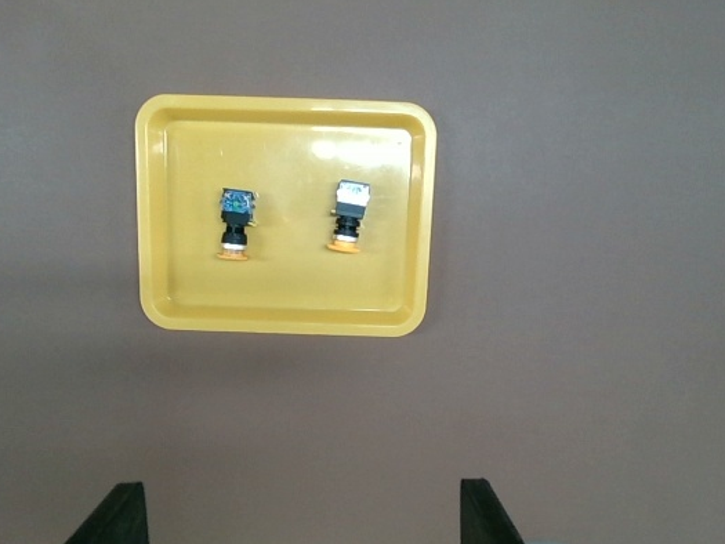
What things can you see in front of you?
A yellow tray, two push-button switches, gripper fingers
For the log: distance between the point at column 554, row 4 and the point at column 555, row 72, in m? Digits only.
0.071
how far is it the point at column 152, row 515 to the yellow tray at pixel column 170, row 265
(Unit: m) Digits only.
0.331
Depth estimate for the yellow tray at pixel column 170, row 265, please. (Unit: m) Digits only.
0.634
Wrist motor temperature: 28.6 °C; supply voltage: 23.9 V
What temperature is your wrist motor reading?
28.6 °C
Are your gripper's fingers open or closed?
Open, spread apart
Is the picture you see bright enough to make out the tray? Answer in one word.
Yes
